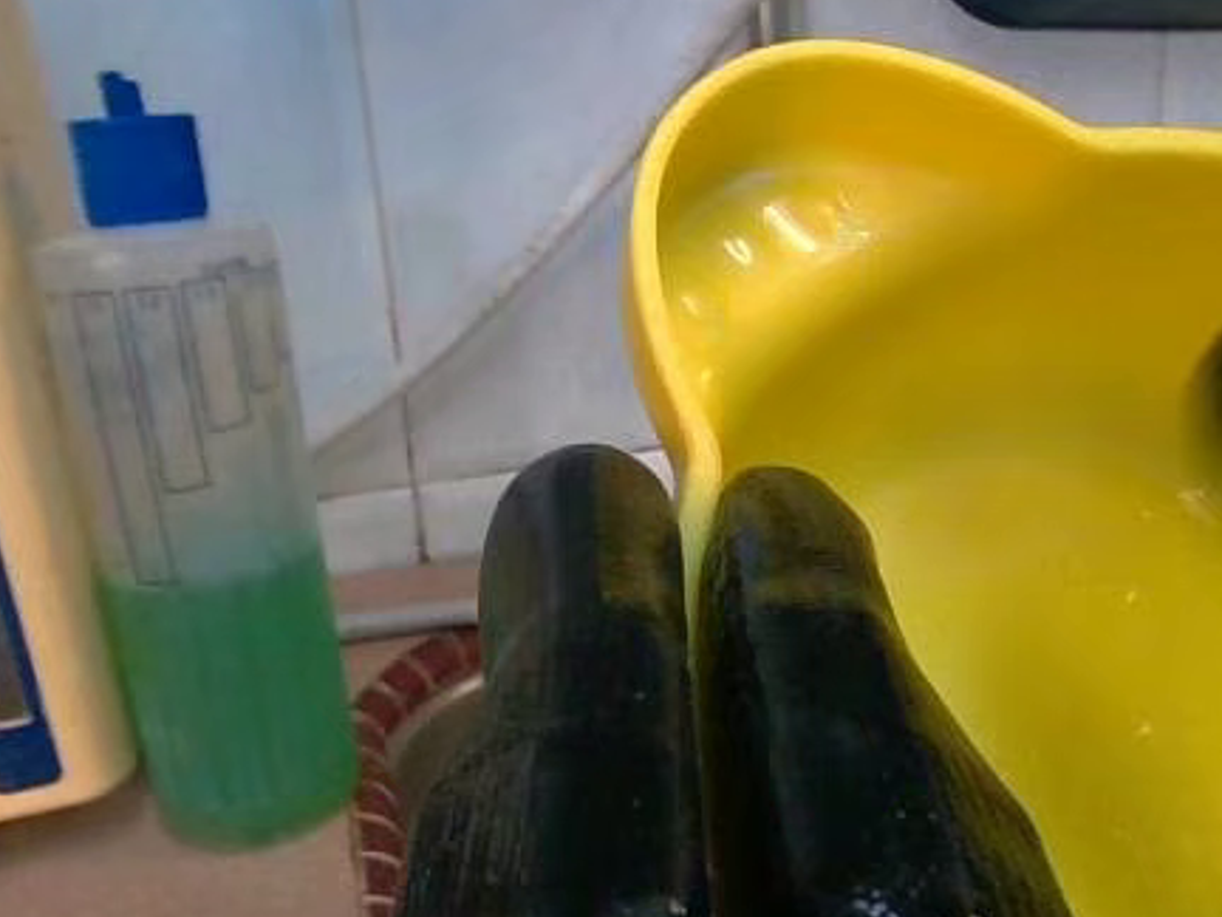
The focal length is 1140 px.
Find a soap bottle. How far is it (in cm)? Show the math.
Position in the image: (210, 536)
Opposite edges: (119, 74), (269, 838)
Apparent size = √((269 − 119)² + (838 − 74)²) = 779 px
True size ≈ 20.6 cm
Depth = focal length × true size ÷ apparent size = 1140 × 20.6 ÷ 779 = 30.1 cm
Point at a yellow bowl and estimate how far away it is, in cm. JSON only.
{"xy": [1098, 595], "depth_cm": 15.5}
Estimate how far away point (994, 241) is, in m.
0.140
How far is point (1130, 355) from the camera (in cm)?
15.1
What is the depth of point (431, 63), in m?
0.450
